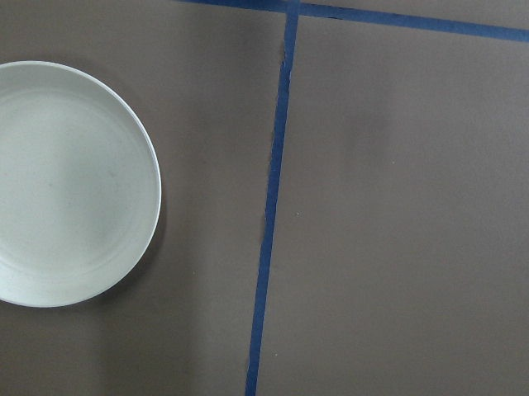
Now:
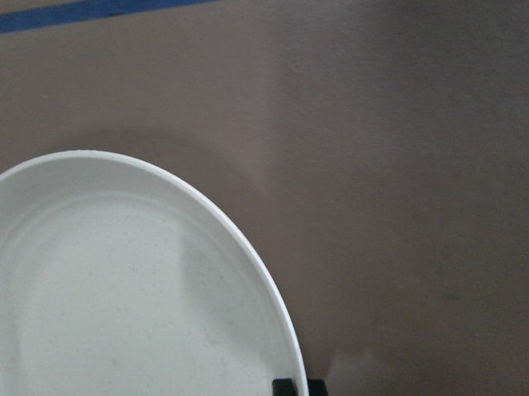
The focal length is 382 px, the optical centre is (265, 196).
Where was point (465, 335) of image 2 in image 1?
[212, 182]
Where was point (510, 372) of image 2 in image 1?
[230, 201]
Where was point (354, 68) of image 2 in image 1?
[175, 44]
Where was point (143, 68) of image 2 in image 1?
[58, 19]
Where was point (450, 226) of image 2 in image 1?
[211, 130]
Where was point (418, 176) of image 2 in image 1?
[199, 103]
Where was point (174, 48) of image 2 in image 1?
[79, 12]
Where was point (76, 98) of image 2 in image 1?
[13, 28]
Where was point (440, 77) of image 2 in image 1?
[214, 57]
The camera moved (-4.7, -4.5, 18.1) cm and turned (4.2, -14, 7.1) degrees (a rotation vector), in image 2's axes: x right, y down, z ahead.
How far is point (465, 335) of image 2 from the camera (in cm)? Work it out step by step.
Match in image 1: (212, 182)
Lens distortion: small
Corrected for the turn = (212, 182) rotated by (-4.2, 14, -7.1) degrees = (306, 211)
Parallax in x = 306 − 465 = -159 px
Pixels from centre = 306 − 265 = 41 px
Depth = (focal length × move right − pixels from centre × move ahead) ÷ parallax = (382 × (-4.7) − 41 × 18.1) ÷ (-159) = (-1795.4 − 742.1) ÷ (-159) = -2537.5 ÷ (-159) = 16.0 cm
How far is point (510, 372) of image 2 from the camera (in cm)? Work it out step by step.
Match in image 1: (230, 201)
Lens distortion: small
Corrected for the turn = (230, 201) rotated by (-4.2, 14, -7.1) degrees = (326, 228)
Parallax in x = 326 − 510 = -184 px
Pixels from centre = 326 − 265 = 61 px
Depth = (focal length × move right − pixels from centre × move ahead) ÷ parallax = (382 × (-4.7) − 61 × 18.1) ÷ (-184) = (-1795.4 − 1104.1) ÷ (-184) = -2899.5 ÷ (-184) = 15.8 cm
